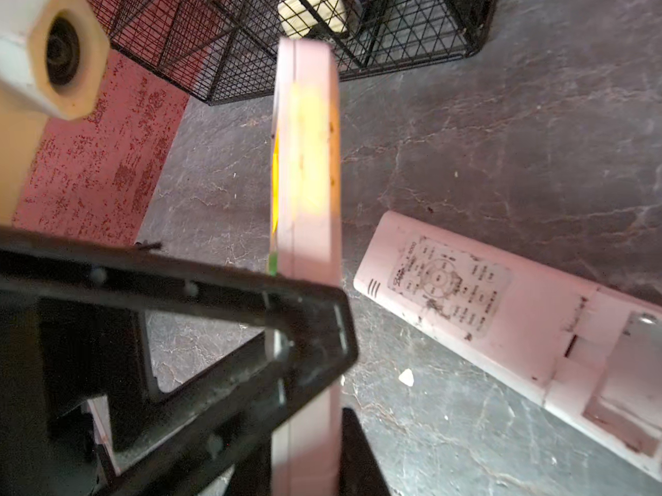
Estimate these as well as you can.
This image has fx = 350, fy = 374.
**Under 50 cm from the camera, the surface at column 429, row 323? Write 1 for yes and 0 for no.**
1

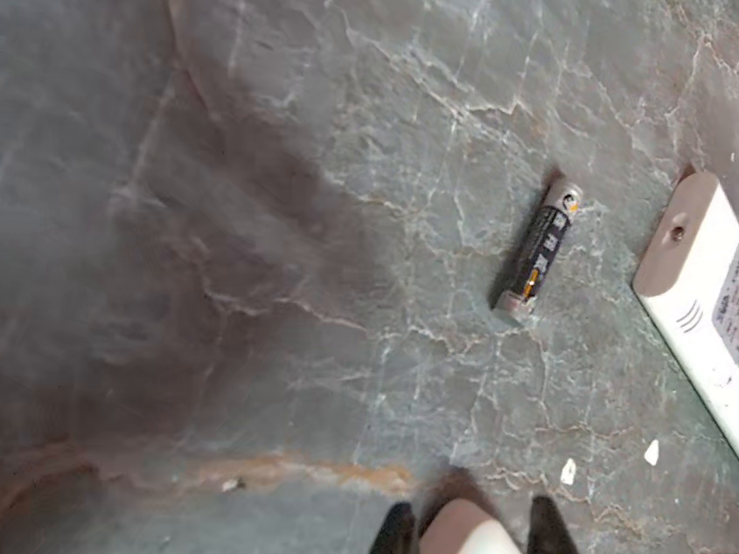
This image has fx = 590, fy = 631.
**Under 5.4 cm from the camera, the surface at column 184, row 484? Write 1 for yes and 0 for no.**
0

